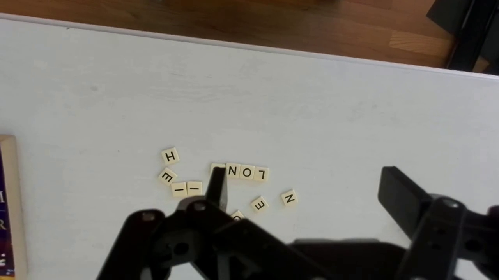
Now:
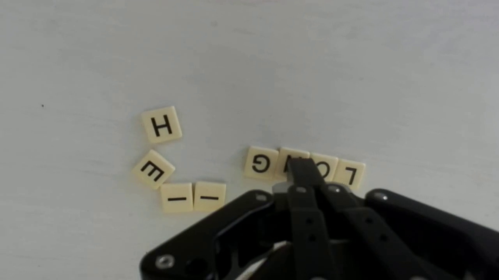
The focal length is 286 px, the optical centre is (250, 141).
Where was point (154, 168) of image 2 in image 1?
[168, 175]
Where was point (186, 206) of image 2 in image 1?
[184, 193]
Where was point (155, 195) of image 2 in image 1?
[168, 188]
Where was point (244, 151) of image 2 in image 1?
[209, 165]
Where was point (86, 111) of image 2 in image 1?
[137, 152]
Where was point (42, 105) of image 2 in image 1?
[118, 150]
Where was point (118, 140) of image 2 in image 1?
[151, 163]
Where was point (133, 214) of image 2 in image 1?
[159, 198]
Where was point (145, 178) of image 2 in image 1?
[164, 180]
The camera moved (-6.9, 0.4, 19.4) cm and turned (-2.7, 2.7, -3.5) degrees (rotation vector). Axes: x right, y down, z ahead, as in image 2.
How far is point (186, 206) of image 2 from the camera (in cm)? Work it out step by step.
Match in image 1: (184, 193)
Lens distortion: small
Corrected for the turn = (184, 193) rotated by (2.7, -2.7, 3.5) degrees = (167, 175)
Shift in y = 175 − 206 = -31 px
Pixels from centre = 175 − 141 = 34 px
Depth = (focal length × move down − pixels from centre × move ahead) / shift = (286 × 0.4 − 34 × 19.4) / (-31) = (114.4 − 659.6) / (-31) = -545.2 / (-31) = 17.6 cm
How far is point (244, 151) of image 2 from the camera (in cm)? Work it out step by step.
Match in image 1: (209, 165)
Lens distortion: small
Corrected for the turn = (209, 165) rotated by (2.7, -2.7, 3.5) degrees = (194, 149)
Shift in x = 194 − 244 = -50 px
Pixels from centre = 194 − 250 = -56 px
Depth = (focal length × move right − pixels from centre × move ahead) / shift = (286 × (-6.9) − (-56) × 19.4) / (-50) = (-1973.4 − (-1086.4)) / (-50) = -887 / (-50) = 17.7 cm
